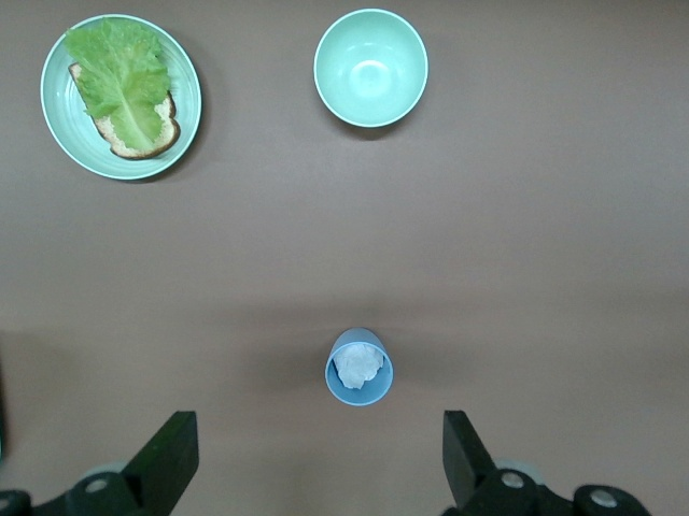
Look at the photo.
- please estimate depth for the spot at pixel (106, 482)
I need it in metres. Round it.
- 0.10 metres.
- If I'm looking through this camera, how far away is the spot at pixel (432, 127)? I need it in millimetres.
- 554 millimetres.
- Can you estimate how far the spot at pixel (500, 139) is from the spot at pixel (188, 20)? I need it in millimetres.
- 434 millimetres.
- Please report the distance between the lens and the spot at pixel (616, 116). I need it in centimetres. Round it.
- 56 centimetres.
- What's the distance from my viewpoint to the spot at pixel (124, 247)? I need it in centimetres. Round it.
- 57 centimetres.
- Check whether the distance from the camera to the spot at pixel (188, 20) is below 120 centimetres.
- Yes.
